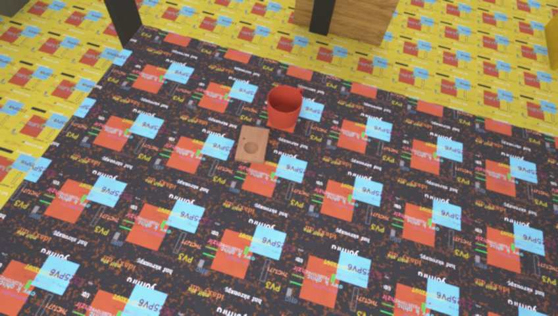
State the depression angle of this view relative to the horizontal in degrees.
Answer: 60
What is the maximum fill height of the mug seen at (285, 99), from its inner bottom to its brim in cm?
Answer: 6.8
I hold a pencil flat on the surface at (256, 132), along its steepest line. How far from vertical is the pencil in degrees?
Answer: 90
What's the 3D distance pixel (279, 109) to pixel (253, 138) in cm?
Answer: 11.8
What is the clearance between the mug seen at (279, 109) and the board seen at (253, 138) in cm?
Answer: 1.9
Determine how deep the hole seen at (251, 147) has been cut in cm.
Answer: 0.9
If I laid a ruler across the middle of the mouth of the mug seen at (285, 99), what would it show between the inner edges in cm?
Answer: 8.2
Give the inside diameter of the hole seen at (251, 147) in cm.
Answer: 3.4
